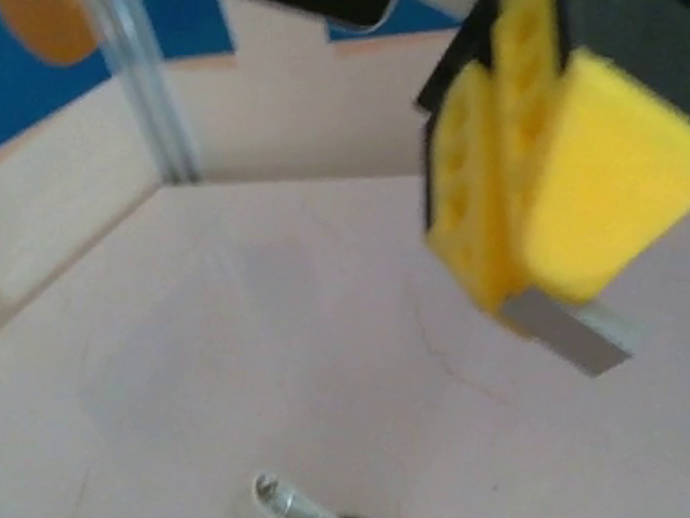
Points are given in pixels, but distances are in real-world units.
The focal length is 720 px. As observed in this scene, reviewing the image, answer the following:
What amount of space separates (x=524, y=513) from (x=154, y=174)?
0.69 meters

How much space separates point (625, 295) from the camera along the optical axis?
0.50 meters

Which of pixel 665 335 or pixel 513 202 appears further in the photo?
pixel 665 335

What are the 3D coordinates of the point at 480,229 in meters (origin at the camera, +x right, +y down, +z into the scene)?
(0.026, -0.006, 0.138)

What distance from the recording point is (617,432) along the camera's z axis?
1.291 feet

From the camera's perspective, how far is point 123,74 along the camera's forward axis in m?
0.87

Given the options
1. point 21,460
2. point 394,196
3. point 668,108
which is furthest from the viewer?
point 394,196

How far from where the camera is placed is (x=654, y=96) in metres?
0.12

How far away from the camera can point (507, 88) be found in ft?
0.46

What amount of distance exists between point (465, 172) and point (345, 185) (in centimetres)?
62.3

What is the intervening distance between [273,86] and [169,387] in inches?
16.03

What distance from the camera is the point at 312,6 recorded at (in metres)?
0.18

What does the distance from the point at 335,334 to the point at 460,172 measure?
1.329ft

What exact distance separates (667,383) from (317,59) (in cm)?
52.5

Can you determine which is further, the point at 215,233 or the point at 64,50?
the point at 64,50

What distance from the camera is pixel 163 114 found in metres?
0.89

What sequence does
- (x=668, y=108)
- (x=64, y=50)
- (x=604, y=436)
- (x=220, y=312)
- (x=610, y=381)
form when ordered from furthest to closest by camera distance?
(x=64, y=50)
(x=220, y=312)
(x=610, y=381)
(x=604, y=436)
(x=668, y=108)

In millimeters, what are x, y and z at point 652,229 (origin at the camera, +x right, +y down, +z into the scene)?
(53, -5, 120)

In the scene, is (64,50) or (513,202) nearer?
(513,202)

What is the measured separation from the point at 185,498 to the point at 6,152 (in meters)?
0.44

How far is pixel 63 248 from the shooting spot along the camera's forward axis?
794 millimetres

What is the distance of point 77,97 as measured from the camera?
2.682 feet

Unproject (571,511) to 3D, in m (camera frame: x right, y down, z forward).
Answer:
(0.119, 0.133, 0.359)
